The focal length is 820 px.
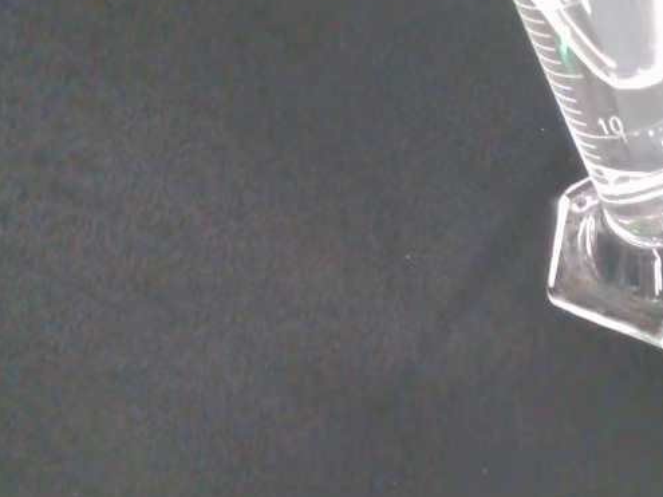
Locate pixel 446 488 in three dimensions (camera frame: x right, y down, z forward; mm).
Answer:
(48, 100, 340)

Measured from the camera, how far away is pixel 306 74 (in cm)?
27.1

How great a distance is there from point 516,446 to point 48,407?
7.26 inches

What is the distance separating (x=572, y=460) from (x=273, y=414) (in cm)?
13.4

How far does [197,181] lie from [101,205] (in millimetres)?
32

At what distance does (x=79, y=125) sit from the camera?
262 mm

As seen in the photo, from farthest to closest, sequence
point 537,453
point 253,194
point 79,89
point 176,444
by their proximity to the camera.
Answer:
point 537,453
point 176,444
point 253,194
point 79,89

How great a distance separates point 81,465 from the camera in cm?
30.2

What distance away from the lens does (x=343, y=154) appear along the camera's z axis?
282 mm

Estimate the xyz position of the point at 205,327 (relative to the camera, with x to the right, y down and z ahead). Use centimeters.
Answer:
(-4.5, 2.8, 29.4)

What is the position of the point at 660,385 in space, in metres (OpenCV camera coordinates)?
(0.140, 0.058, 0.344)

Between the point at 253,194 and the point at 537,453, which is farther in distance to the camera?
the point at 537,453

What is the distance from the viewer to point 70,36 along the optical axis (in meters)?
0.253

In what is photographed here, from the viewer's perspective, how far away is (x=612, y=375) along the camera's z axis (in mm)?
338

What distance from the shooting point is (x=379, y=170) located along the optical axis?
0.941 ft

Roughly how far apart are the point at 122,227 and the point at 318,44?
3.47 inches

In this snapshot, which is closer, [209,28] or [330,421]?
[209,28]

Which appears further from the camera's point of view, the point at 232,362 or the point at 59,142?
the point at 232,362

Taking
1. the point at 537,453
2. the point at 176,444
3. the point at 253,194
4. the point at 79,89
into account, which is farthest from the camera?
the point at 537,453

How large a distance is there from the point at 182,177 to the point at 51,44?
0.182 ft

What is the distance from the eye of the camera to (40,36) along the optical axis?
0.825ft

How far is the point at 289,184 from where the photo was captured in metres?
0.282

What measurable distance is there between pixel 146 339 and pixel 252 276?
0.141 ft
